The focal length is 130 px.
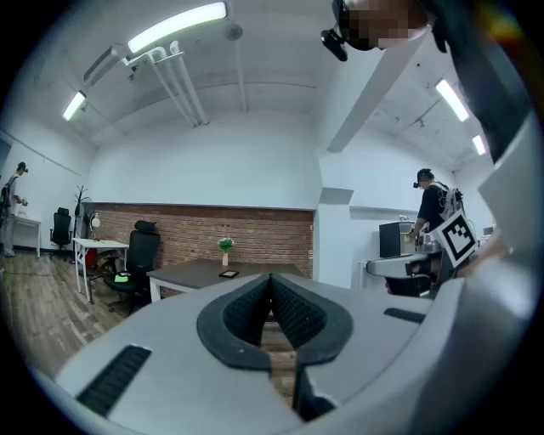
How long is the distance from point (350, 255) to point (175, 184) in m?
2.408

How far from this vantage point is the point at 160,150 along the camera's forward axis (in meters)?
1.586

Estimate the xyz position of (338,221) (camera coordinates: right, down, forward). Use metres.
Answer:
(0.801, 0.088, 1.405)

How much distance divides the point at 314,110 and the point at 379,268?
2.314 m

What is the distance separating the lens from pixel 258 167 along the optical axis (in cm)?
156.3

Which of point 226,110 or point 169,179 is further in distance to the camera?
point 226,110

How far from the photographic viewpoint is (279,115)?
69.40 inches

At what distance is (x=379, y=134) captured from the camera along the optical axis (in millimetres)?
1802

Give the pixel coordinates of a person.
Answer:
[432, 204]

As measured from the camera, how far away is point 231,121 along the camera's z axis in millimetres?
1711

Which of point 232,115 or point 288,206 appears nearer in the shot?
point 288,206

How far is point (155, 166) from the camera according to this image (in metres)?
1.530

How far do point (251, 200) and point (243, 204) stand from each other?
0.321 ft

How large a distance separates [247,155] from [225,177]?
42.6 cm

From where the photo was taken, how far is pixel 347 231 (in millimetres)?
1381

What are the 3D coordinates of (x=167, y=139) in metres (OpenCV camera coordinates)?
(-1.752, -1.256, 1.629)

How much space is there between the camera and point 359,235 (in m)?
1.538
